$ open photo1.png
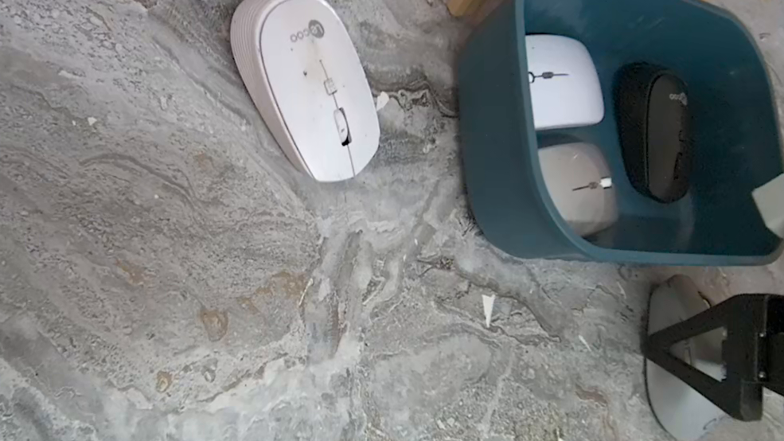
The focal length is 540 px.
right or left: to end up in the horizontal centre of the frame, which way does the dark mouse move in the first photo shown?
left
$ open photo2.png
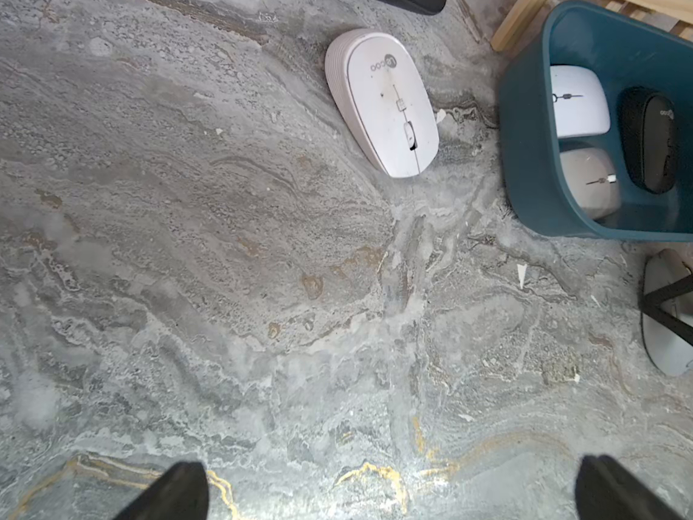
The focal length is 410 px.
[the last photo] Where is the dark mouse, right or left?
right
